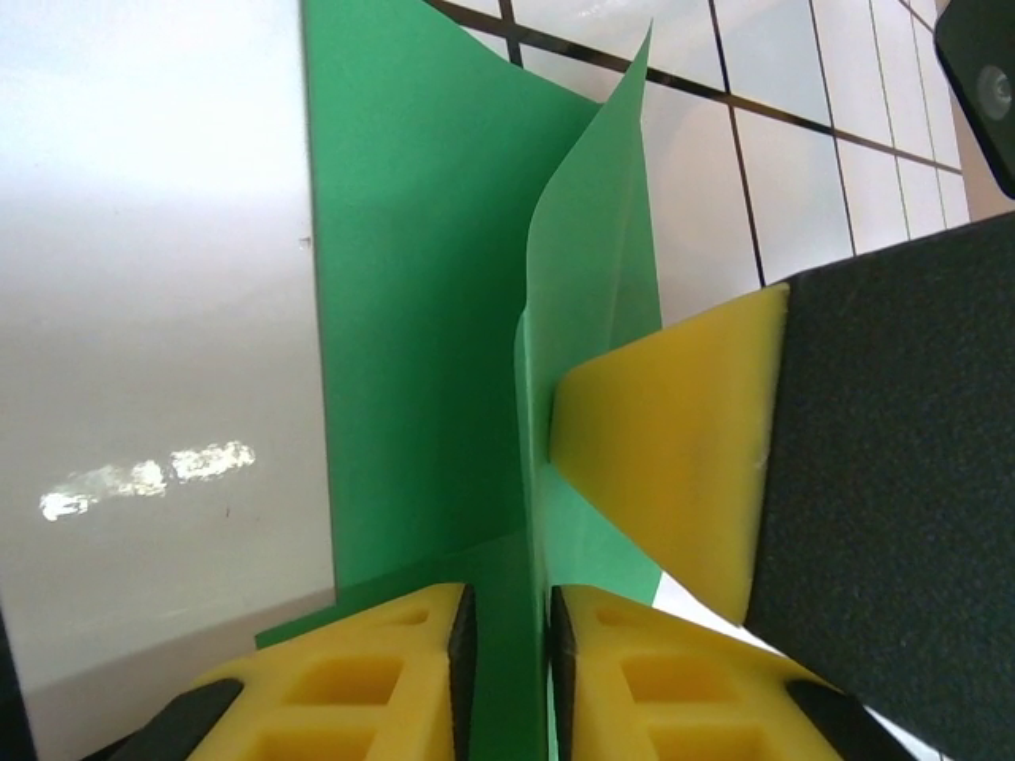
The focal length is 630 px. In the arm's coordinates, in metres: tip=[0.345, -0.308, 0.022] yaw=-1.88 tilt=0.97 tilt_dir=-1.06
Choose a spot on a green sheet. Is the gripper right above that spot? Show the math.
Green sheet: pixel (481, 191)
Where the gripper would land: (514, 612)
Error right in the image ~ 0.003 m
Error up in the image ~ 0.073 m
Image right, in the arm's axes = (cos(yaw), sin(yaw)) = (cos(-1.88), sin(-1.88)) = (-0.304, -0.953)
Image up, in the arm's axes = (-sin(yaw), cos(yaw)) = (0.953, -0.304)
Move = error right * image right + error up * image up = 0.003 * (-0.304, -0.953) + 0.073 * (0.953, -0.304) = (0.069, -0.025) m
New position = tip + move = (0.345, -0.308) + (0.069, -0.025) = (0.414, -0.333) m
Distance to move = sqrt(0.069**2 + (-0.025)**2) = 0.073 m
Lined up (within 0.02 m)? 0.073 >= 0.02, so no
